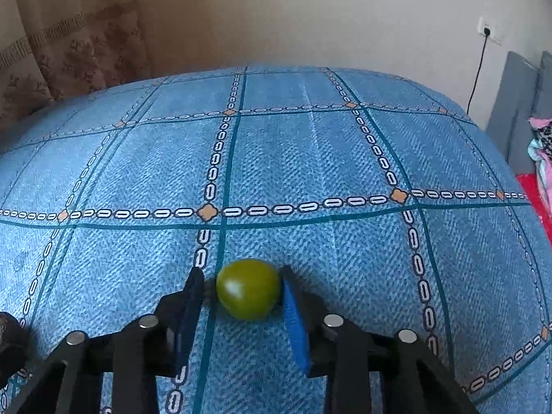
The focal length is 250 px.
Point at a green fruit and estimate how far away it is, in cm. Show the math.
Pixel: (248, 287)
Edges: (216, 289), (280, 289)
Size in the image = 280 - 216 = 64 px
Real size ≈ 2.9 cm
Depth = focal length × real size / size in the image = 250 × 2.9 / 64 = 11.3 cm
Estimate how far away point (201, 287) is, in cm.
11.5
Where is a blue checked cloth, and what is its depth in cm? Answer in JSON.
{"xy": [362, 180], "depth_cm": 15.7}
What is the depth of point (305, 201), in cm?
15.3
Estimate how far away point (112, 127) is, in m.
0.247
